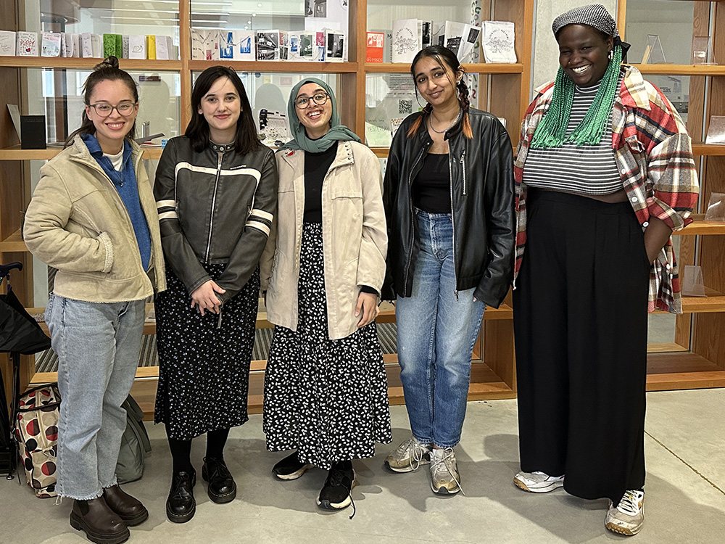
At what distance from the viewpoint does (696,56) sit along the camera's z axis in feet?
14.4

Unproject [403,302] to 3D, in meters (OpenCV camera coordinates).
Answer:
(0.17, 0.13, 3.14)

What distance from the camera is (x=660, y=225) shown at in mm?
2674

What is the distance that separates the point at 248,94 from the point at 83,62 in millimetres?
861

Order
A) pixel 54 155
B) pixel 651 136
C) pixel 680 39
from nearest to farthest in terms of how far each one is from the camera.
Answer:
1. pixel 651 136
2. pixel 54 155
3. pixel 680 39

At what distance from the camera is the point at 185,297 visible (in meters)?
2.80

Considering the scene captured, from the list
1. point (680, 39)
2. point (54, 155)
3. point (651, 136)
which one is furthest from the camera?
point (680, 39)

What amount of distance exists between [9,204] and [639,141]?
9.88ft

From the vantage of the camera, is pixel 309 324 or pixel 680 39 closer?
pixel 309 324

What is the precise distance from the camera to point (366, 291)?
2889 millimetres

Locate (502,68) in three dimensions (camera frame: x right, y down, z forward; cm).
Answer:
(72, -105, 390)

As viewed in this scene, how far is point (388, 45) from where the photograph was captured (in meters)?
4.09

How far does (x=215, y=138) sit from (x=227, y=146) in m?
0.05

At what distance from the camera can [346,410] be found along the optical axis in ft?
9.70

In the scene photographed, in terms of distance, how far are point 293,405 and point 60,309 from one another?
965 millimetres

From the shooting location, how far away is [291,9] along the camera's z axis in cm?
404

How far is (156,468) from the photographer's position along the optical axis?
3293 mm

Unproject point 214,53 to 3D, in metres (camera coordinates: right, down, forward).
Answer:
(-0.73, -1.08, 3.76)

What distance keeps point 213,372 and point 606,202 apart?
1594 millimetres

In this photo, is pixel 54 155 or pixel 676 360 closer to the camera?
pixel 54 155

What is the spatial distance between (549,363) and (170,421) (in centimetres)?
148

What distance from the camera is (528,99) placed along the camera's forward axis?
4004 mm

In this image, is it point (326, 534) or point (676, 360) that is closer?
point (326, 534)
